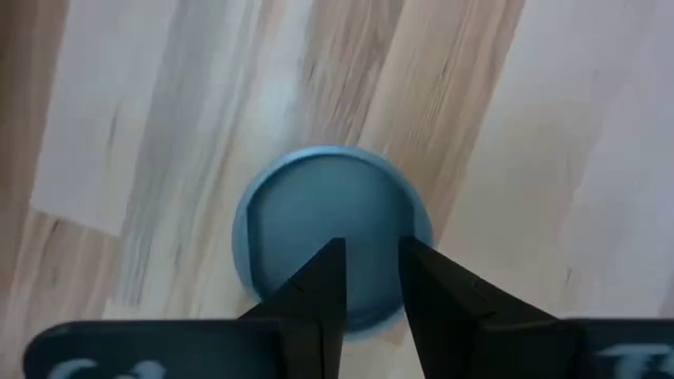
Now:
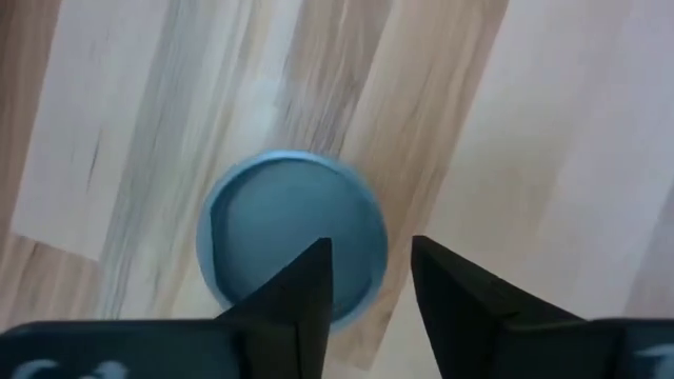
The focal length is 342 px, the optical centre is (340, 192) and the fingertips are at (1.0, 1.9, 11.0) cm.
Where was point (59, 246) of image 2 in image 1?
[79, 222]
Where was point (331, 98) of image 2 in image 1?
[354, 62]
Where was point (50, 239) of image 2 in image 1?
[70, 215]
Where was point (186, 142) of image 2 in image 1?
[205, 118]
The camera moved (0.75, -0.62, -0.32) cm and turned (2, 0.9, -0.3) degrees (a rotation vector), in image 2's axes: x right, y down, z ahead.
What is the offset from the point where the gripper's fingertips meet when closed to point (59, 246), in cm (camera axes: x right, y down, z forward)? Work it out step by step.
In image 1: (79, 222)
Lens distortion: small
With the camera's turn undone = (79, 222) rotated by (-2, -0.9, 0.3) degrees = (69, 233)
Parallax in y = 233 - 246 = -13 px
Pixels from centre = 233 - 192 = 41 px
Depth = (focal length * move down - pixels from centre * move ahead) / parallax = (342 * (-0.62) - 41 * (-0.32)) / (-13) = (-212.04 - (-13.12)) / (-13) = -198.92 / (-13) = 15.3 cm
Right of the camera ~ -12.8 cm
Down from the camera ~ 2.5 cm
Offset = (right, down, depth) - fingertips = (-12.8, 2.5, 15.3) - (1.0, 1.9, 11.0) = (-13.8, 0.6, 4.3) cm
Between the fingers? no
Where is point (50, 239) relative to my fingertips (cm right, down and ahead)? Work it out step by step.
In image 1: (70, 215)
Lens distortion: small
With the camera's turn undone = (70, 215) rotated by (-2, -0.9, 0.3) degrees = (60, 226)
Parallax in y = 226 - 239 = -13 px
Pixels from centre = 226 - 192 = 34 px
Depth = (focal length * move down - pixels from centre * move ahead) / parallax = (342 * (-0.62) - 34 * (-0.32)) / (-13) = (-212.04 - (-10.88)) / (-13) = -201.16 / (-13) = 15.5 cm
Right of the camera ~ -13.4 cm
Down from the camera ~ 2.2 cm
Offset = (right, down, depth) - fingertips = (-13.4, 2.2, 15.5) - (1.0, 1.9, 11.0) = (-14.4, 0.3, 4.5) cm
Between the fingers? no
